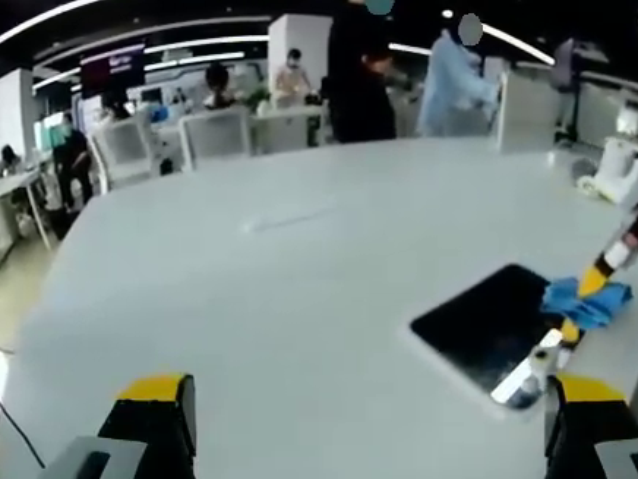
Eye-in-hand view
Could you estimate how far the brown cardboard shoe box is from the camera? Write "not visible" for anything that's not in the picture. not visible
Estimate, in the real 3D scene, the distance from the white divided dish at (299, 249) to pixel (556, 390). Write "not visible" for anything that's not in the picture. not visible
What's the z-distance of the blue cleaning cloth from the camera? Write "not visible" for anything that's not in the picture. The blue cleaning cloth sits about 0.273 m away.
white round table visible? yes
